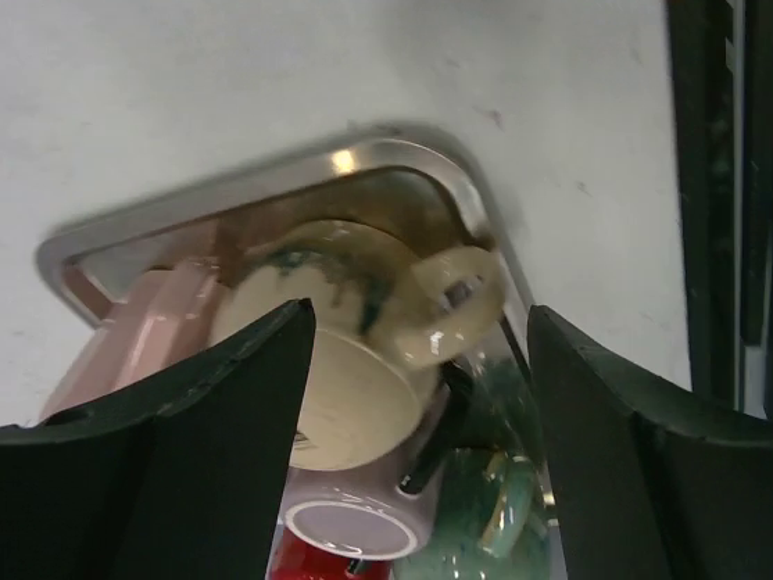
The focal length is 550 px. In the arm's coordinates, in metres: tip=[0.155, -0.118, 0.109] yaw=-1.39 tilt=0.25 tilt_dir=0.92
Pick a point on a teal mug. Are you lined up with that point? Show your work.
Teal mug: at (489, 532)
Going straight down, the gripper lands at: (467, 142)
Offset right in the picture ≈ 0.029 m
Offset up in the picture ≈ -0.218 m
Picture right, in the arm's axes = (cos(yaw), sin(yaw)) = (cos(-1.39), sin(-1.39)) = (0.180, -0.984)
Picture up, in the arm's axes = (-sin(yaw), cos(yaw)) = (0.984, 0.180)
Move = offset right × picture right + offset up × picture up = 0.029 × (0.180, -0.984) + (-0.218) × (0.984, 0.180) = (-0.209, -0.068) m
Goal = tip + move = (0.155, -0.118) + (-0.209, -0.068) = (-0.054, -0.186) m
Distance to move = √((-0.209)² + (-0.068)²) = 0.220 m
Lined up (within 0.02 m)? 0.220 ≥ 0.02, so no
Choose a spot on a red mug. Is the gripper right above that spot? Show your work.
Red mug: at (297, 559)
Going straight down, the gripper lands at: (467, 142)
Offset right in the picture ≈ -0.095 m
Offset up in the picture ≈ -0.285 m
Picture right, in the arm's axes = (cos(yaw), sin(yaw)) = (cos(-1.39), sin(-1.39)) = (0.180, -0.984)
Picture up, in the arm's axes = (-sin(yaw), cos(yaw)) = (0.984, 0.180)
Move = offset right × picture right + offset up × picture up = -0.095 × (0.180, -0.984) + (-0.285) × (0.984, 0.180) = (-0.298, 0.042) m
Goal = tip + move = (0.155, -0.118) + (-0.298, 0.042) = (-0.143, -0.076) m
Distance to move = √((-0.298)² + 0.042²) = 0.301 m
Lined up (within 0.02 m)? 0.301 ≥ 0.02, so no
